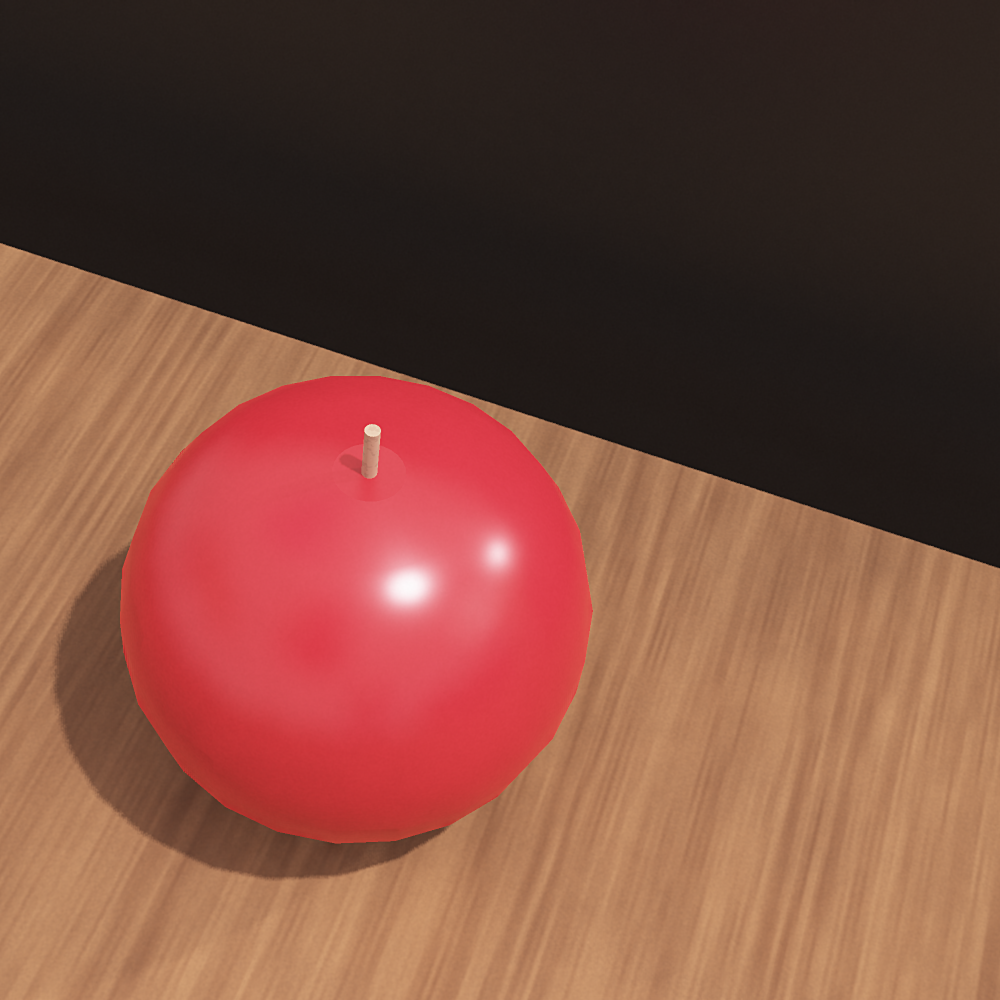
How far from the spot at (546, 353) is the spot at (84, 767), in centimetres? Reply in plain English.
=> The segment joining the spot at (84, 767) and the spot at (546, 353) has a length of 16.2 cm.
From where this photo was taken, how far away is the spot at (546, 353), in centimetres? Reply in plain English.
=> The estimated depth of the spot at (546, 353) from the camera is 41.4 cm.
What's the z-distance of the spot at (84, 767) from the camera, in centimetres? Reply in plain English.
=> Seen from the camera, the spot at (84, 767) lies at a depth of 30.9 cm.
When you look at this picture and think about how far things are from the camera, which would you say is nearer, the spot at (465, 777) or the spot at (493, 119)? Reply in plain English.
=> Comparing how far the spot at (465, 777) and the spot at (493, 119) are from the camera, the nearer is the spot at (465, 777).
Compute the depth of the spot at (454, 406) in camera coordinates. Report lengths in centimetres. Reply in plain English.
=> Seen from the camera, the spot at (454, 406) lies at a depth of 28.2 cm.
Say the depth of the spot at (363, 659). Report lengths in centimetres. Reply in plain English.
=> The spot at (363, 659) is at a depth of 25.3 cm.
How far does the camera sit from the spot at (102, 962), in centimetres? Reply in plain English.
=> The camera is separated from the spot at (102, 962) by 28.7 cm.
